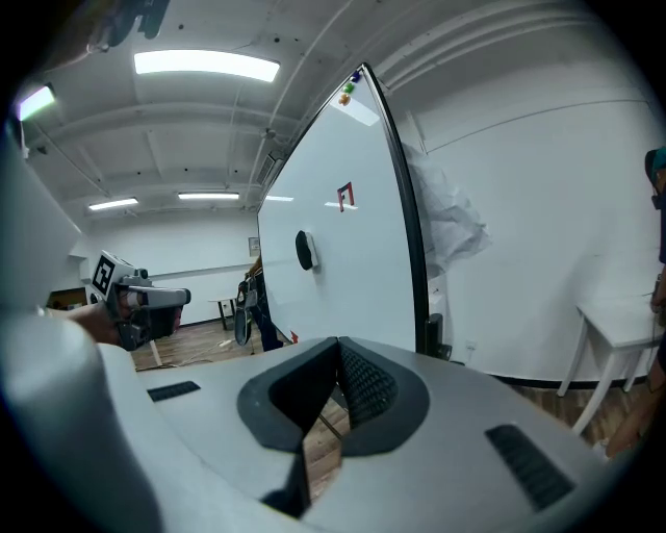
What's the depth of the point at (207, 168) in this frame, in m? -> The z-distance from the camera to the point at (207, 168) is 2.56 meters.
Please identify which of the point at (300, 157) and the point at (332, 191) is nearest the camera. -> Comparing the point at (300, 157) with the point at (332, 191), the nearer to the camera is the point at (332, 191).
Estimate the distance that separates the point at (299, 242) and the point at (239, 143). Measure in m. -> A straight line from the point at (299, 242) to the point at (239, 143) would be 3.29 meters long.
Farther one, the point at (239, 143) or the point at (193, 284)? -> Of the point at (239, 143) and the point at (193, 284), the one farther from the camera is the point at (193, 284).
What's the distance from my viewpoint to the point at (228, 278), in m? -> The point at (228, 278) has a depth from the camera of 3.86 meters.
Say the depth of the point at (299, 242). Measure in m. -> The point at (299, 242) has a depth from the camera of 0.47 meters.
